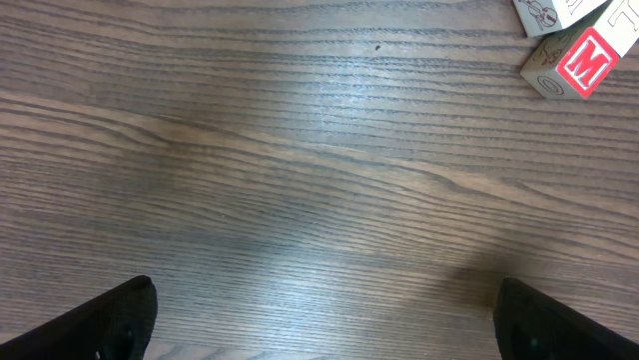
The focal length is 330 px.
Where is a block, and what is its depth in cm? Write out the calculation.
Position in the image: (571, 63)
Endpoints: (555, 34), (602, 79)
Apparent size = sqrt((602 - 555)^2 + (79 - 34)^2) = 65 px
Real size: about 3.8 cm
Distance from the camera = focal length * real size / apparent size = 330 * 3.8 / 65 = 19.3 cm
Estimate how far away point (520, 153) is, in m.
0.231
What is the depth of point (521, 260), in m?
0.254
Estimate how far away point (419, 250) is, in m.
0.240
